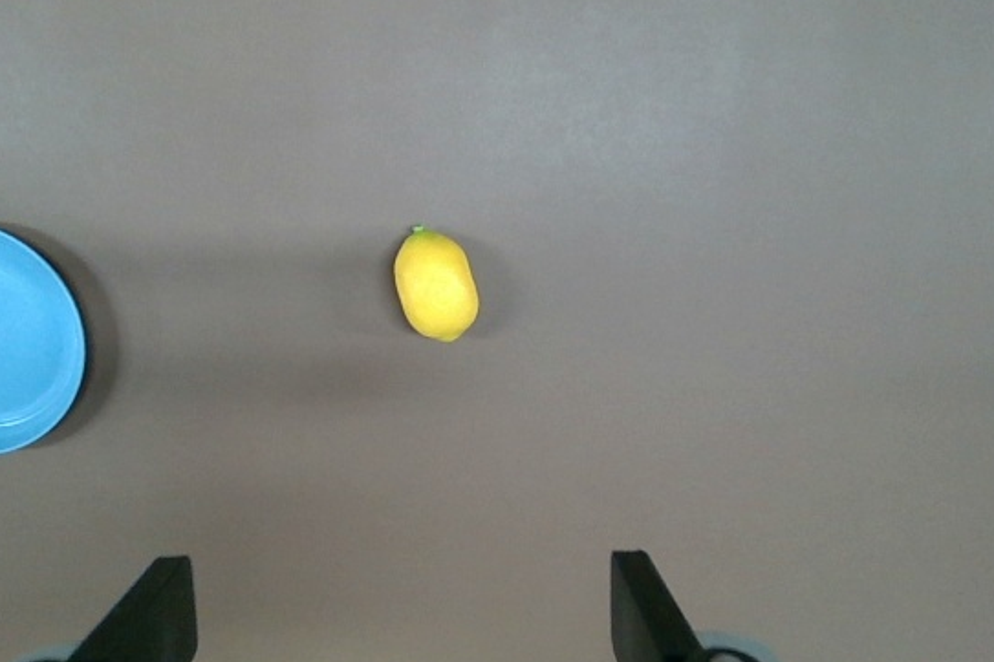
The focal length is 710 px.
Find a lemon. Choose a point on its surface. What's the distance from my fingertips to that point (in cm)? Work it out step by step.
Where the fingertips would meet: pixel (404, 562), depth ≈ 16.4 cm
Lemon: pixel (432, 269), depth ≈ 53.6 cm
Forward = object depth − fingertip depth = 53.6 − 16.4 = 37.2 cm
Right of the fingertips ≈ -0.3 cm
Down from the fingertips ≈ -8.6 cm
Straight-line distance = √(forward² + right² + down²) = √(37.2² + (-0.3)² + (-8.6)²) = 38.2 cm
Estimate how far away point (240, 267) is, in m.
0.59
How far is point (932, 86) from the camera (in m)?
0.56
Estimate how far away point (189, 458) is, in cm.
62.1
